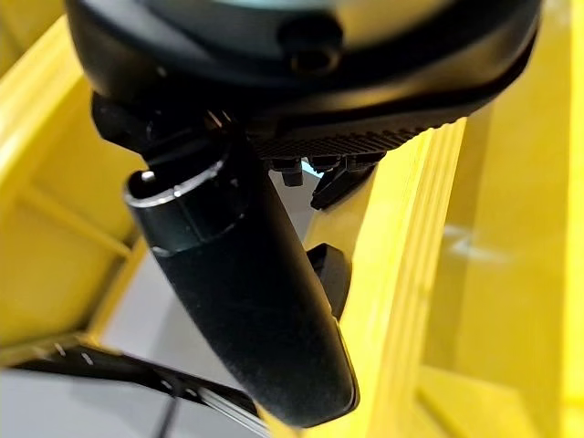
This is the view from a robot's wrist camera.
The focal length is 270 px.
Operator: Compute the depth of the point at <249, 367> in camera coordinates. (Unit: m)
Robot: I'd say 0.074 m.
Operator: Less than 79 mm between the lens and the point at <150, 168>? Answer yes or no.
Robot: Yes
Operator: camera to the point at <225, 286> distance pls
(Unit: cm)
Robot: Looks like 6.2 cm.
